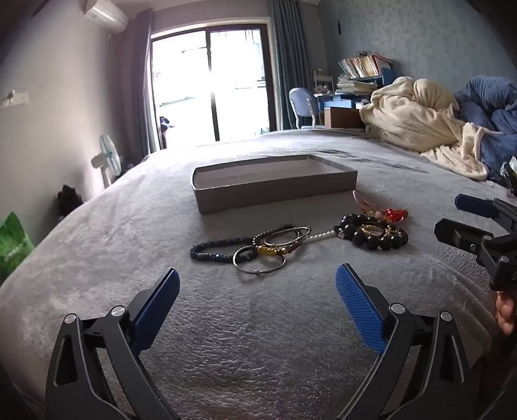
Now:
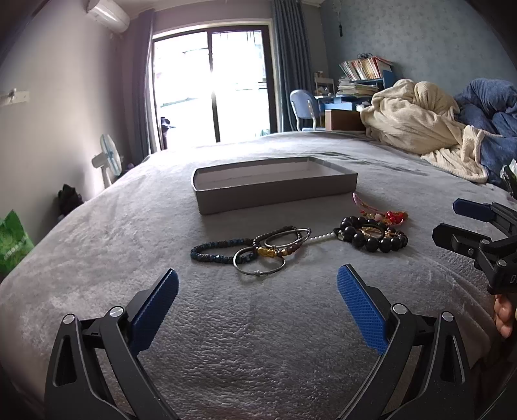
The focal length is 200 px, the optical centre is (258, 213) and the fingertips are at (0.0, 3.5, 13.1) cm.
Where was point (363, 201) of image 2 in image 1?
[363, 199]
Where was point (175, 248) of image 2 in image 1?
[175, 247]
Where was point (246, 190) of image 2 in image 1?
[246, 188]
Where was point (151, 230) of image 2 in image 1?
[151, 229]
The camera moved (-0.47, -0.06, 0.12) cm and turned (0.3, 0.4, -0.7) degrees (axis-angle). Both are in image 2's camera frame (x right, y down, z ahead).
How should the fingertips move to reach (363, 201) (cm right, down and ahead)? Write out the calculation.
In image 1: (363, 199)
Lens distortion: too large to triangulate
Depth by eye ≈ 30.6 cm
Right of the camera ≈ 17.9 cm
Down from the camera ≈ -2.1 cm
From the fingertips = (right, down, depth) - fingertips = (17.9, -2.1, 30.6) - (0.0, 3.5, 13.1) = (17.9, -5.6, 17.5) cm
Is that point where the fingertips would close? no
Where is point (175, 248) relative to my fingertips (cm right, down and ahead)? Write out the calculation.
In image 1: (175, 247)
Lens distortion: small
Corrected for the turn = (175, 247) rotated by (-0.3, -0.4, 0.7) degrees = (173, 247)
Parallax in x = 173 - 175 = -2 px, too small to triangulate
Depth by eye ≈ 20.9 cm
Right of the camera ≈ -9.4 cm
Down from the camera ≈ 3.9 cm
From the fingertips = (right, down, depth) - fingertips = (-9.4, 3.9, 20.9) - (0.0, 3.5, 13.1) = (-9.4, 0.4, 7.8) cm
Is that point where the fingertips would close? no
